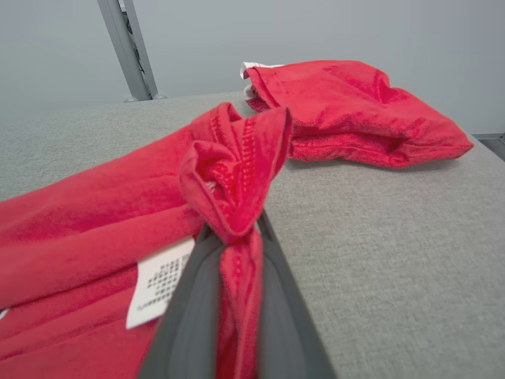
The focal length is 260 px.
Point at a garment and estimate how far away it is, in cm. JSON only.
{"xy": [364, 122], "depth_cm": 19.3}
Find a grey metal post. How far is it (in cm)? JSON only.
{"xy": [132, 74], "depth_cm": 59.1}
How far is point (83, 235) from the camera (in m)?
0.137
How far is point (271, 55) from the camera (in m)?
0.576
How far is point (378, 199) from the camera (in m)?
0.184
